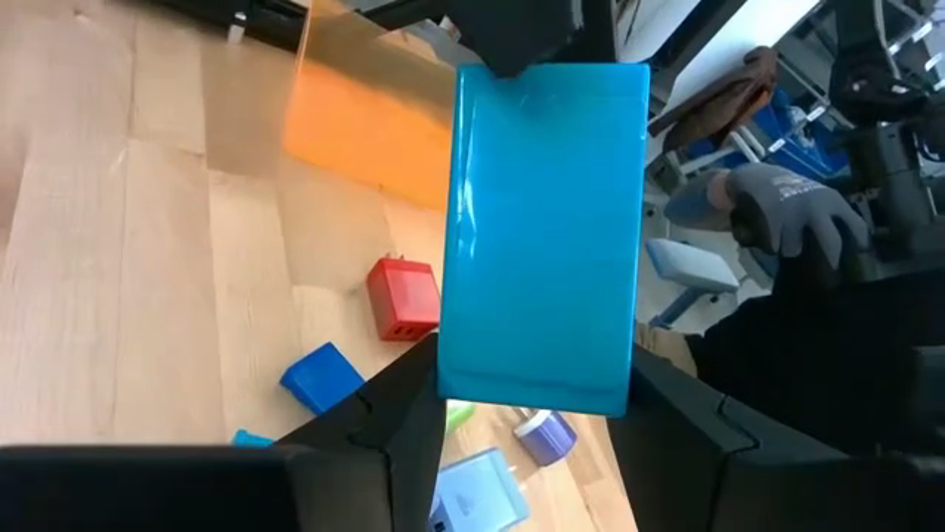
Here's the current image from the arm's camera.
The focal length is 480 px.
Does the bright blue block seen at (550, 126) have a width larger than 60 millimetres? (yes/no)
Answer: no
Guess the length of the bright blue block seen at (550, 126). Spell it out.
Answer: sixty-one millimetres
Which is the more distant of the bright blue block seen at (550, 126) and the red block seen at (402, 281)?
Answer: the red block
